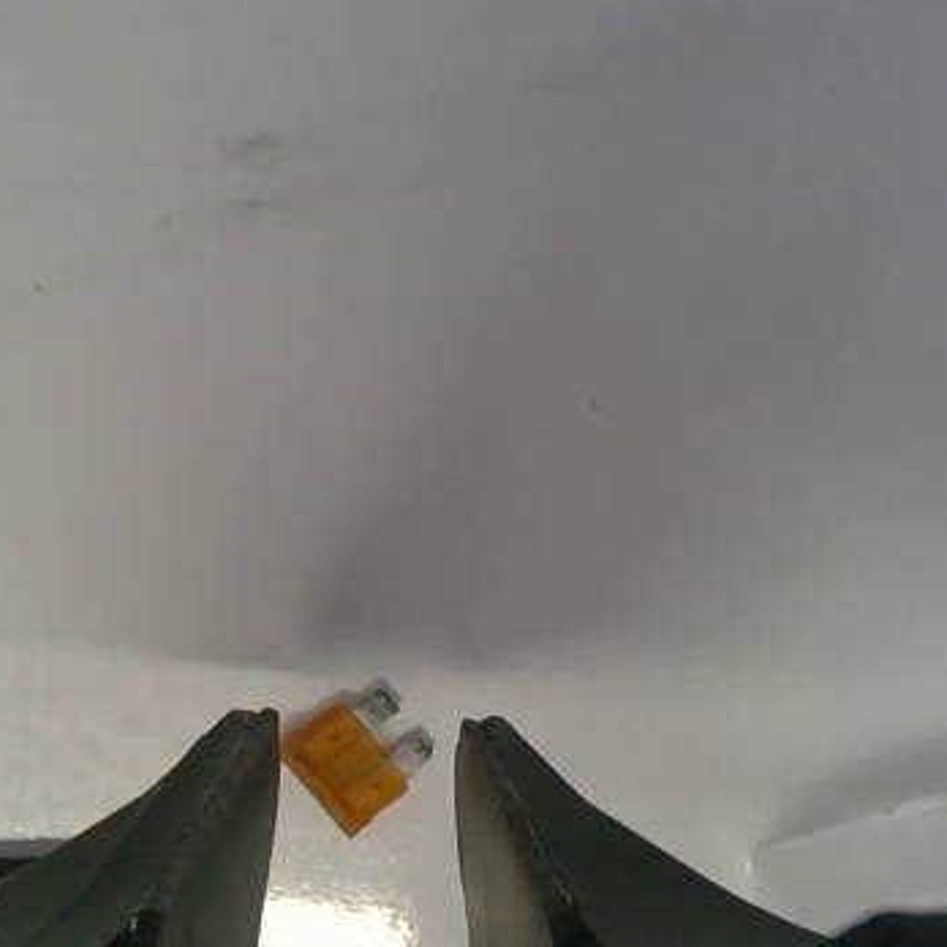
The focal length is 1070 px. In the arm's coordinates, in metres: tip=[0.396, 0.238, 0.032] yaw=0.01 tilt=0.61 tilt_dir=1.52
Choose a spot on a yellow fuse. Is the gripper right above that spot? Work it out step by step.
Yellow fuse: pixel (338, 752)
Going straight down, the gripper lands at: (345, 702)
Gap right in the picture ≈ -0.001 m
Gap up in the picture ≈ -0.007 m
Picture right, in the arm's axes = (cos(yaw), sin(yaw)) = (cos(0.01), sin(0.01)) = (1.000, 0.010)
Picture up, in the arm's axes = (-sin(yaw), cos(yaw)) = (-0.010, 1.000)
Move = gap right × picture right + gap up × picture up = -0.001 × (1.000, 0.010) + (-0.007) × (-0.010, 1.000) = (-0.001, -0.007) m
New position = tip + move = (0.396, 0.238) + (-0.001, -0.007) = (0.395, 0.231) m
Distance to move = √((-0.001)² + (-0.007)²) = 0.007 m
Lined up (within 0.02 m)? 0.007 < 0.02, so yes
